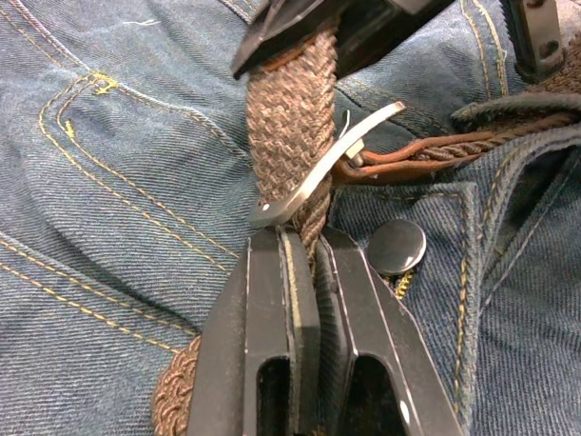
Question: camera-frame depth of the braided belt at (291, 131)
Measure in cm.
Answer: 9.3 cm.

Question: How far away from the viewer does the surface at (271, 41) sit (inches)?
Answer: 3.7 in.

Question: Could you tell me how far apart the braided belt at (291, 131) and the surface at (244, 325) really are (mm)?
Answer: 50 mm.

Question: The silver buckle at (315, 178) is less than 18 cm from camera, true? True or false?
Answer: True.

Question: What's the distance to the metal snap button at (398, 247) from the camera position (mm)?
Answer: 97 mm.

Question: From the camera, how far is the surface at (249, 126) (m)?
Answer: 0.099 m.

